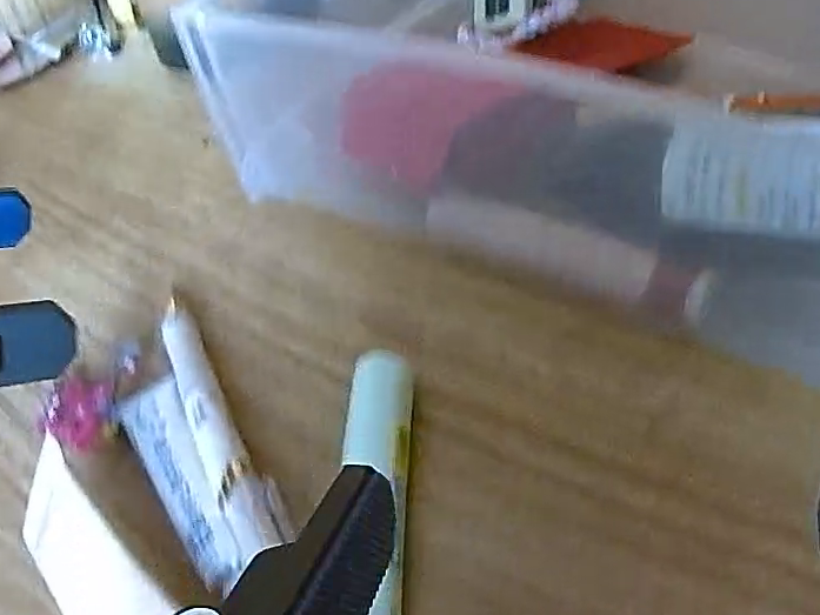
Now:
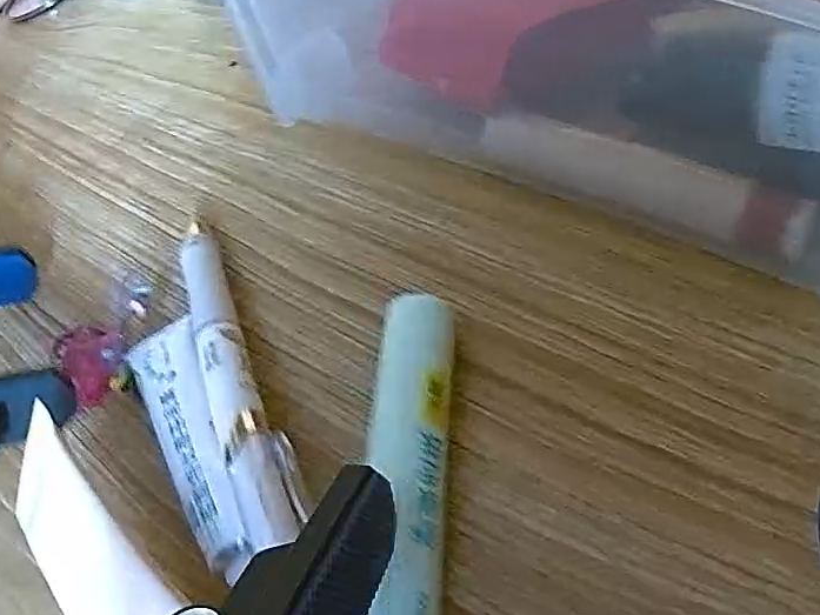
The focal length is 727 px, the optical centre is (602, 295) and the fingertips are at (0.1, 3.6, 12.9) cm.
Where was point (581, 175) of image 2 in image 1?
[512, 250]
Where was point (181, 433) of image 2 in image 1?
[175, 475]
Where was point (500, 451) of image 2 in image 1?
[449, 494]
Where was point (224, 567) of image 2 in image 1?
[220, 585]
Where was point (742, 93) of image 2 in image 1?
[648, 178]
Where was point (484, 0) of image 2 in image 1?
[426, 99]
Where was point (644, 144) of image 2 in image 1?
[565, 222]
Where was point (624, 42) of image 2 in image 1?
[546, 135]
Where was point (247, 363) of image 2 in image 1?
[230, 421]
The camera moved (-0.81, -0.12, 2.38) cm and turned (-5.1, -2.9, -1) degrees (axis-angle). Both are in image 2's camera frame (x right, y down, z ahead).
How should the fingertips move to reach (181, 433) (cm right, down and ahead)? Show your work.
Match in image 1: (175, 475)
Lens distortion: too large to triangulate
Estimated depth: about 13.5 cm
Right of the camera: about -9.0 cm
Down from the camera: about 2.9 cm
From the fingertips = (right, down, depth) - fingertips = (-9.0, 2.9, 13.5) - (0.1, 3.6, 12.9) = (-9.1, -0.7, 0.6) cm
If I closed now, would that point be between the fingertips? no
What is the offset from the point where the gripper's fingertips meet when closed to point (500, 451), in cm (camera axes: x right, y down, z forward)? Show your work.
Match in image 1: (449, 494)
Lens distortion: too large to triangulate
Estimated depth: about 14.5 cm
Right of the camera = (x - centre x) * depth / focal length = (500 - 602) * 14.5 / 727 = -2.0 cm
Down from the camera = (y - centre y) * depth / focal length = (451 - 295) * 14.5 / 727 = 3.1 cm
From the fingertips = (right, down, depth) - fingertips = (-2.0, 3.1, 14.5) - (0.1, 3.6, 12.9) = (-2.1, -0.5, 1.6) cm
If I closed now, would that point be between the fingertips? no
